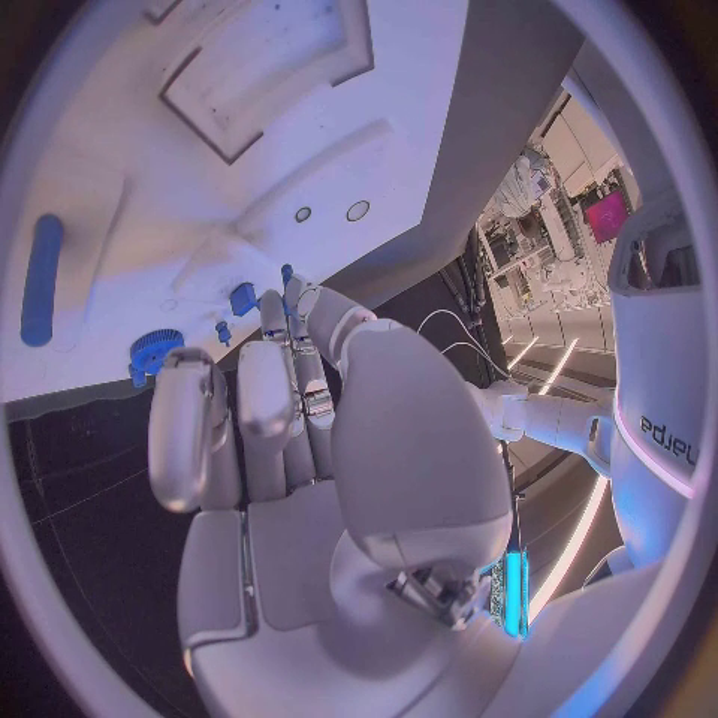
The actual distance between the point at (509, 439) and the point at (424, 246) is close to 389 mm.
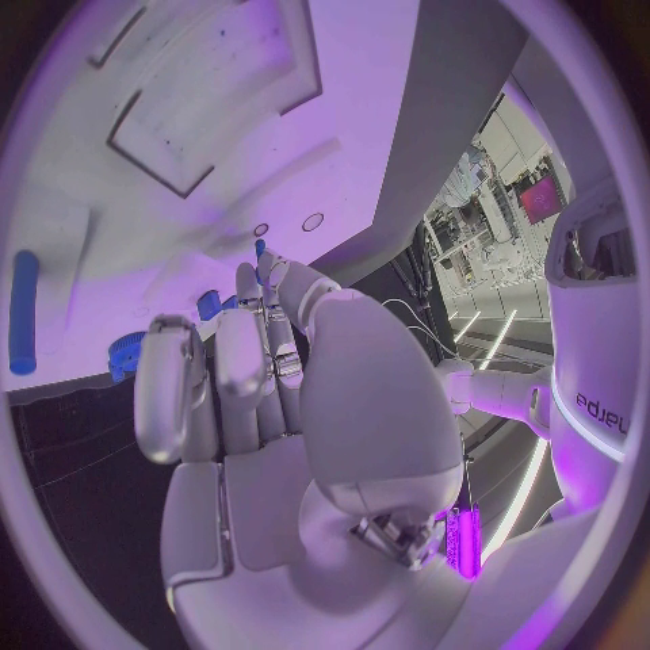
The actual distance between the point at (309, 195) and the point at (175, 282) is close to 122 mm.
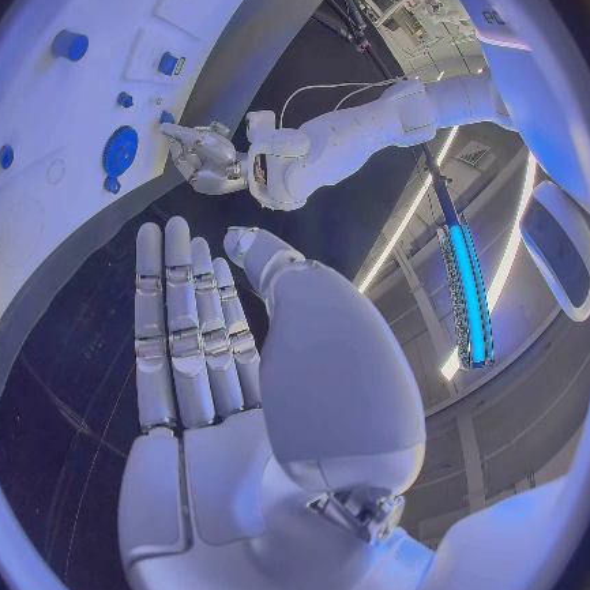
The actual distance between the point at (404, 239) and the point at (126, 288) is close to 3330 mm.
